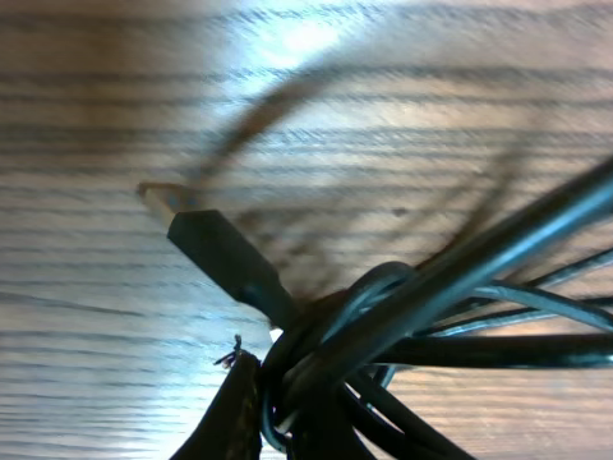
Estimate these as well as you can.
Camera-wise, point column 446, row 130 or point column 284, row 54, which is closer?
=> point column 284, row 54
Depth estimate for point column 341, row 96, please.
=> Roughly 11.4 cm.
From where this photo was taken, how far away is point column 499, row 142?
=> That's 13.4 cm.
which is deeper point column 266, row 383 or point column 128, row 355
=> The farther one is point column 128, row 355.
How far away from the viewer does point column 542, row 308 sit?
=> Maybe 16.2 cm.
